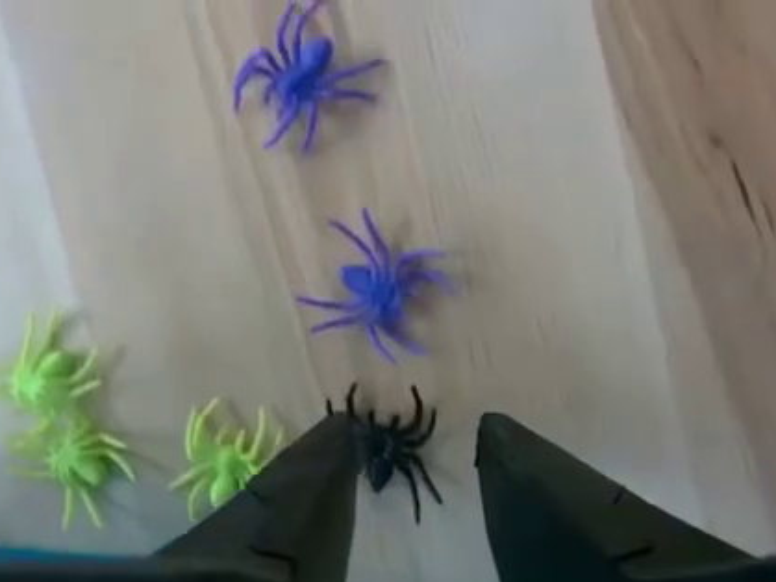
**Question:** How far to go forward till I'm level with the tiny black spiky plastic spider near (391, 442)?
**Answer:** 2.7 cm.

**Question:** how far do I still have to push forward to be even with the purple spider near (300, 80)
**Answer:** 5.0 cm.

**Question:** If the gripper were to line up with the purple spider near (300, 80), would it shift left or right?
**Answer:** Left.

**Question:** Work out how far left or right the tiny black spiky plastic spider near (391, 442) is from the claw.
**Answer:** Left: 0.5 cm.

